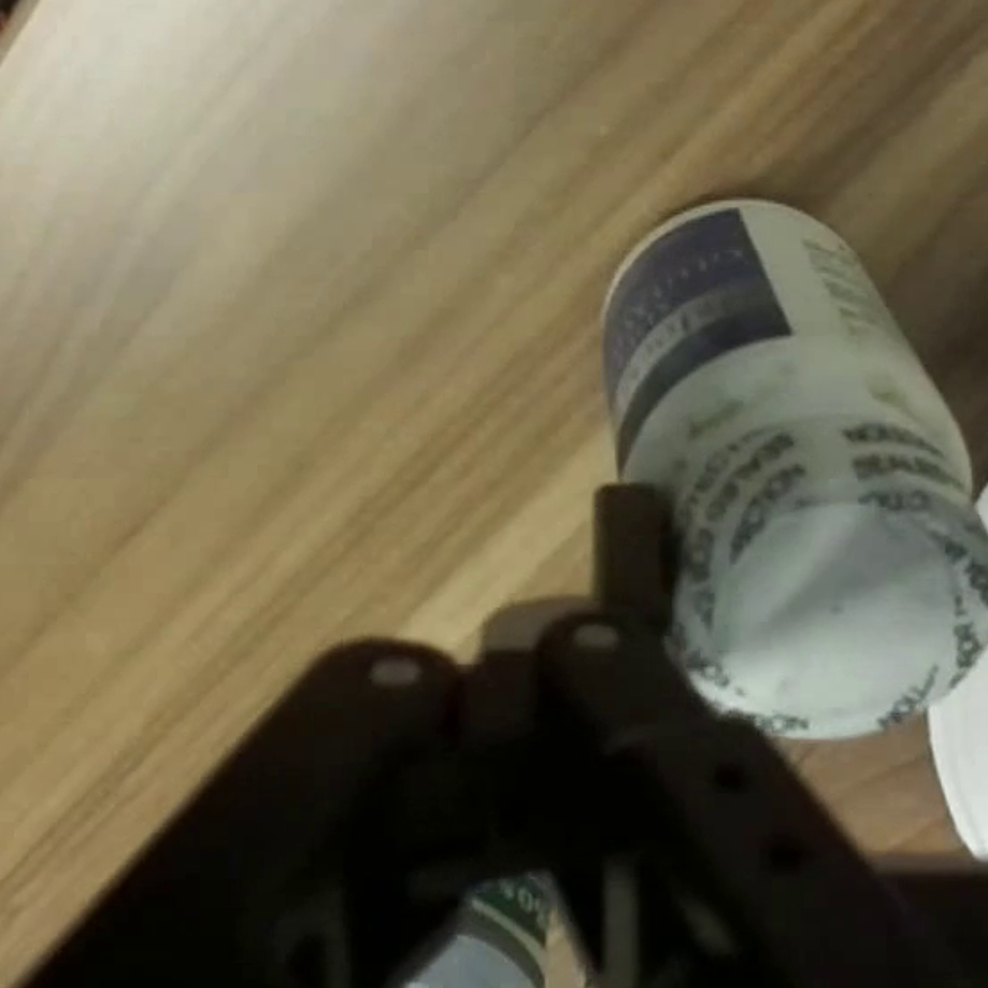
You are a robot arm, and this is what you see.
The true width of the purple-labelled white bottle is 0.036 m.
